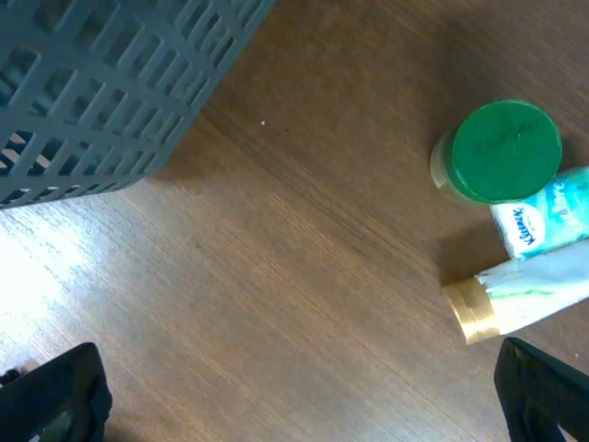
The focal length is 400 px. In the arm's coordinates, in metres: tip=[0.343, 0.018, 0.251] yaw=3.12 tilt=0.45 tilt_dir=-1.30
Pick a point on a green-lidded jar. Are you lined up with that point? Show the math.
Green-lidded jar: pixel (496, 157)
Going straight down, the gripper lands at: (342, 254)
Gap right in the image: about 0.099 m
Gap up in the image: about 0.073 m
Image right, in the arm's axes = (cos(yaw), sin(yaw)) = (cos(3.12), sin(3.12)) = (-1.000, 0.022)
Image up, in the arm's axes = (-sin(yaw), cos(yaw)) = (-0.022, -1.000)
Move = gap right * image right + gap up * image up = 0.099 * (-1.000, 0.022) + 0.073 * (-0.022, -1.000) = (-0.101, -0.071) m
Target = tip + move = (0.343, 0.018) + (-0.101, -0.071) = (0.242, -0.053) m
Length of the move = sqrt((-0.101)^2 + (-0.071)^2) = 0.123 m
Lined up (within 0.02 m)? 0.123 >= 0.02, so no
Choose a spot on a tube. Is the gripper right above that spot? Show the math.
Tube: pixel (515, 294)
Going straight down, the gripper lands at: (342, 254)
Gap right in the image: about 0.129 m
Gap up in the image: about -0.021 m
Image right, in the arm's axes = (cos(yaw), sin(yaw)) = (cos(3.12), sin(3.12)) = (-1.000, 0.022)
Image up, in the arm's axes = (-sin(yaw), cos(yaw)) = (-0.022, -1.000)
Move = gap right * image right + gap up * image up = 0.129 * (-1.000, 0.022) + (-0.021) * (-0.022, -1.000) = (-0.129, 0.024) m
Target = tip + move = (0.343, 0.018) + (-0.129, 0.024) = (0.214, 0.042) m
Length of the move = sqrt((-0.129)^2 + 0.024^2) = 0.131 m
Lined up (within 0.02 m)? 0.131 >= 0.02, so no
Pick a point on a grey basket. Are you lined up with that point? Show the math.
Grey basket: pixel (63, 85)
Going straight down, the gripper lands at: (342, 254)
Gap right in the image: about -0.124 m
Gap up in the image: about 0.094 m
Image right, in the arm's axes = (cos(yaw), sin(yaw)) = (cos(3.12), sin(3.12)) = (-1.000, 0.022)
Image up, in the arm's axes = (-sin(yaw), cos(yaw)) = (-0.022, -1.000)
Move = gap right * image right + gap up * image up = -0.124 * (-1.000, 0.022) + 0.094 * (-0.022, -1.000) = (0.122, -0.097) m
Target = tip + move = (0.343, 0.018) + (0.122, -0.097) = (0.465, -0.079) m
Length of the move = sqrt(0.122^2 + (-0.097)^2) = 0.156 m
Lined up (within 0.02 m)? 0.156 >= 0.02, so no
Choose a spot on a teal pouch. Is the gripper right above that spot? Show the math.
Teal pouch: pixel (565, 214)
Going straight down, the gripper lands at: (342, 254)
Gap right in the image: about 0.168 m
Gap up in the image: about 0.038 m
Image right, in the arm's axes = (cos(yaw), sin(yaw)) = (cos(3.12), sin(3.12)) = (-1.000, 0.022)
Image up, in the arm's axes = (-sin(yaw), cos(yaw)) = (-0.022, -1.000)
Move = gap right * image right + gap up * image up = 0.168 * (-1.000, 0.022) + 0.038 * (-0.022, -1.000) = (-0.169, -0.034) m
Target = tip + move = (0.343, 0.018) + (-0.169, -0.034) = (0.174, -0.016) m
Length of the move = sqrt((-0.169)^2 + (-0.034)^2) = 0.172 m
Lined up (within 0.02 m)? 0.172 >= 0.02, so no
